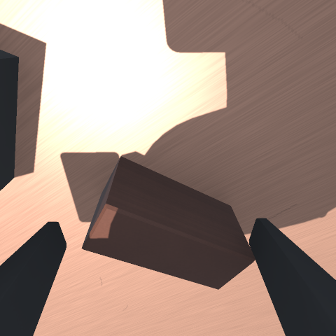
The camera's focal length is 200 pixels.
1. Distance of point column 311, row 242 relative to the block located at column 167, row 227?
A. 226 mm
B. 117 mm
B. 117 mm
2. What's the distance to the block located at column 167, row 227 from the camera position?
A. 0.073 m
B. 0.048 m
A. 0.073 m
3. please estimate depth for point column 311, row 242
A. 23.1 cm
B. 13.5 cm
B. 13.5 cm
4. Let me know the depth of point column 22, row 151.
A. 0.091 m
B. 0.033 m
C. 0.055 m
A. 0.091 m
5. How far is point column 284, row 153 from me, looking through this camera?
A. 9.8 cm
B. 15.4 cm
A. 9.8 cm
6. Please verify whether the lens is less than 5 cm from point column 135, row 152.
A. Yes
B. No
B. No
